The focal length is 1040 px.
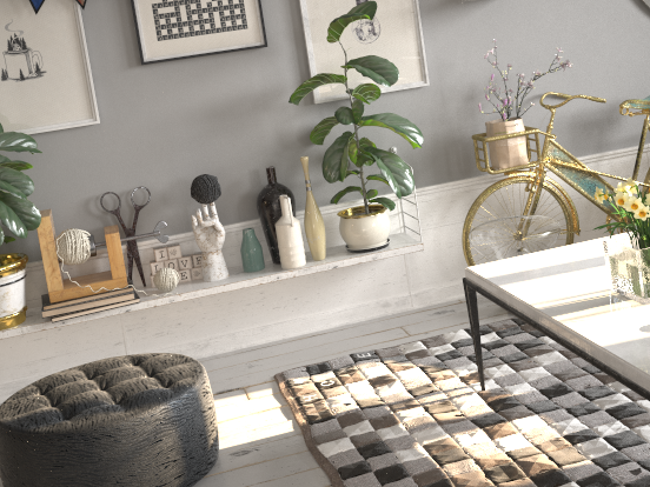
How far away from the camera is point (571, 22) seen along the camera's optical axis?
5162 mm

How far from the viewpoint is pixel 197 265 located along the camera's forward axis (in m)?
4.86

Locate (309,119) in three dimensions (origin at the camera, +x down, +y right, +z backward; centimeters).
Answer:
(-59, -8, -496)

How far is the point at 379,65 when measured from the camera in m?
4.66

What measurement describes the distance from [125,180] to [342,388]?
1.41 meters

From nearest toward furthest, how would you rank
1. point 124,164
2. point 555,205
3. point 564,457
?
point 564,457
point 124,164
point 555,205

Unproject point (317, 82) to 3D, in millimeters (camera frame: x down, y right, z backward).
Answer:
(-733, -36, -4736)

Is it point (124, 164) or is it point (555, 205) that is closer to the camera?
point (124, 164)

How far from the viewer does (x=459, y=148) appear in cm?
515

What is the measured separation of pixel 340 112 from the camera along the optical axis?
465 cm

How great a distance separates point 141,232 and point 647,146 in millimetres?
2609

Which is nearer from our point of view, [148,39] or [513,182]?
[148,39]

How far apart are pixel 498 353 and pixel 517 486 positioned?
3.88 feet

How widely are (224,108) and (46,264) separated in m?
1.04

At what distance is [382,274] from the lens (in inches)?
204

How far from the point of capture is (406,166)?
480 cm

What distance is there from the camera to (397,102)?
504 centimetres

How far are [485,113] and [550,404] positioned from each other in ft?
5.59

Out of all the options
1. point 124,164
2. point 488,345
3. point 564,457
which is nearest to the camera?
point 564,457

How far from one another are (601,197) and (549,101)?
205 centimetres

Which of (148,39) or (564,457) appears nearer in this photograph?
(564,457)

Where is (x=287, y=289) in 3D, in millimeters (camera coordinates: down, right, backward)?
(218, -174, -5090)

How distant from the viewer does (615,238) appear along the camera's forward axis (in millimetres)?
3310
